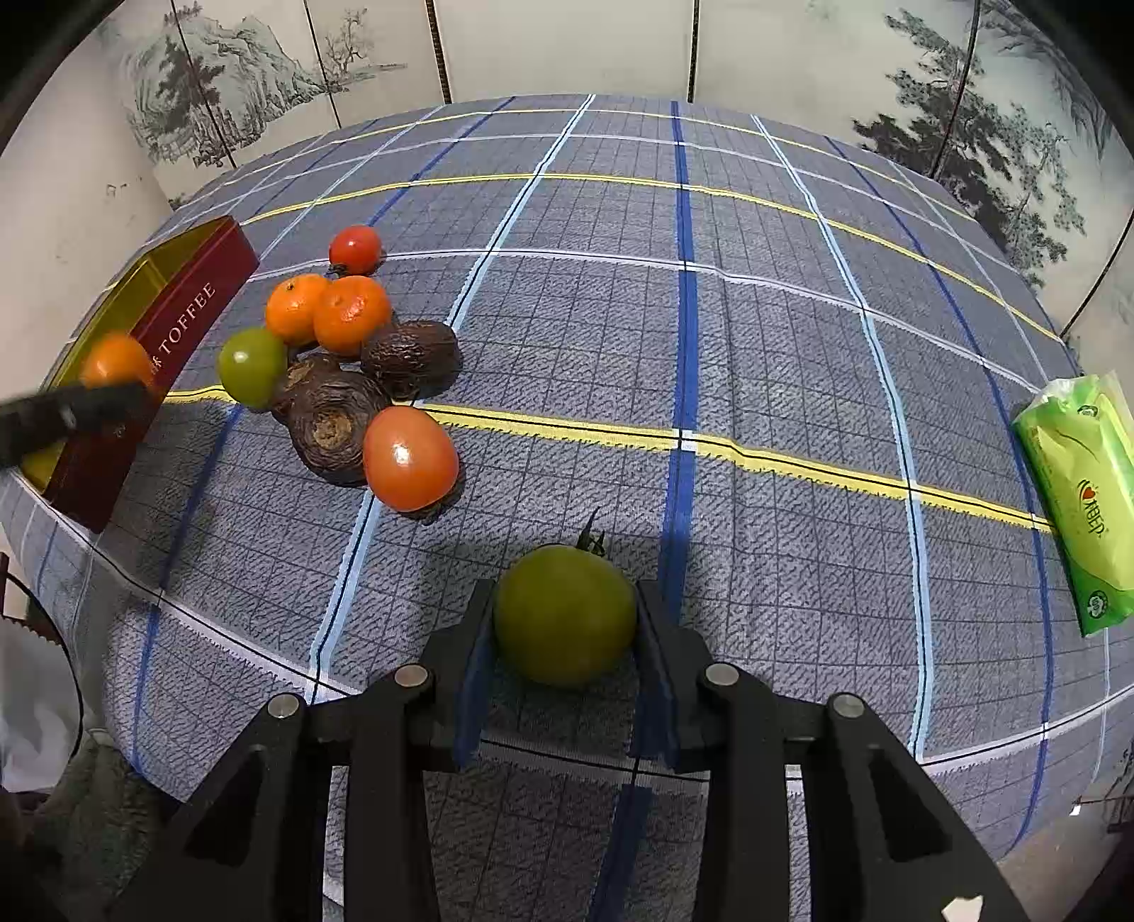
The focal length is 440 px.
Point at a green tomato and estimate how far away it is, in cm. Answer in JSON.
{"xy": [565, 614], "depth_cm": 9.5}
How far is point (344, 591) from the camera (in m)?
0.13
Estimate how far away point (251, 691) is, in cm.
11.3
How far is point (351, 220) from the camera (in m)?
0.25
